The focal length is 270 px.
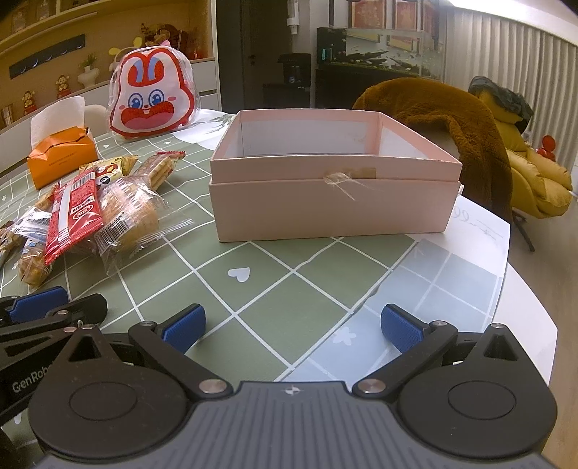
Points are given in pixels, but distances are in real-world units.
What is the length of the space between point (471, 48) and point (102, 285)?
4878 mm

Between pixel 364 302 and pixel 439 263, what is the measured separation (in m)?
0.078

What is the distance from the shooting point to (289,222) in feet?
0.666

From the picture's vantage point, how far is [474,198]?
0.474 metres

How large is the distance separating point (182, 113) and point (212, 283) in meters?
0.485

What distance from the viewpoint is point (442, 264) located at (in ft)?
0.622

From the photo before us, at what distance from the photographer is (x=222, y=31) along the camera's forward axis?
237.0 centimetres

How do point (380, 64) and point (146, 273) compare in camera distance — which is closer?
point (146, 273)

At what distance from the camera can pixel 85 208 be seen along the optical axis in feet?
0.577

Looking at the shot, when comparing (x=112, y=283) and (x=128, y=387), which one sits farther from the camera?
(x=112, y=283)

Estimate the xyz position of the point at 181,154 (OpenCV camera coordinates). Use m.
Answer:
(-0.136, -0.110, 0.301)

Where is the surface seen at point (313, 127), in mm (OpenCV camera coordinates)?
(29, -155, 338)

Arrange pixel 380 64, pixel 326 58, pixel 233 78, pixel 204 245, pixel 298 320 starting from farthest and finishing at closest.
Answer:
1. pixel 233 78
2. pixel 326 58
3. pixel 380 64
4. pixel 204 245
5. pixel 298 320

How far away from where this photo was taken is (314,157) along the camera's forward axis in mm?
174

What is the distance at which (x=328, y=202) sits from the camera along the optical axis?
195mm

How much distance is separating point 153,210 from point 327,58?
2.300 meters

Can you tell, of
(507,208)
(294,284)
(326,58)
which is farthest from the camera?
(326,58)

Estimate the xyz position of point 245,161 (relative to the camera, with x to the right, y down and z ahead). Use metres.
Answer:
(-0.031, -0.055, 0.173)

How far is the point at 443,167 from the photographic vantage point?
0.607 ft

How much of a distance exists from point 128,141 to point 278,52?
2.350m

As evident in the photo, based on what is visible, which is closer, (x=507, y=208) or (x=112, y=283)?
(x=112, y=283)

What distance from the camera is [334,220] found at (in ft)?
0.673
